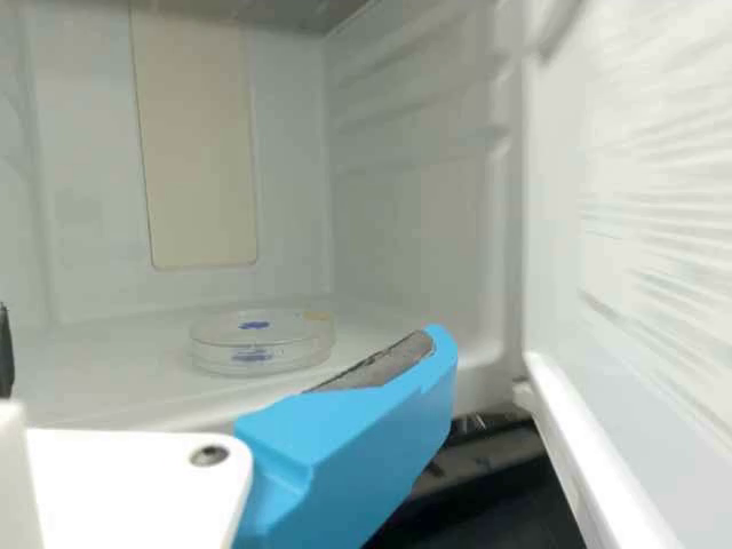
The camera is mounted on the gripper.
What's the range from the camera to the petri dish? Use centimeters. Write "n/a" for anything that's not in the picture.
Answer:
around 35 cm
Give me the range from the camera to the surface at x=614, y=156. Use centimeters.
Answer:
around 16 cm
distance camera the surface at x=94, y=188
Use centimeters.
Answer:
around 45 cm
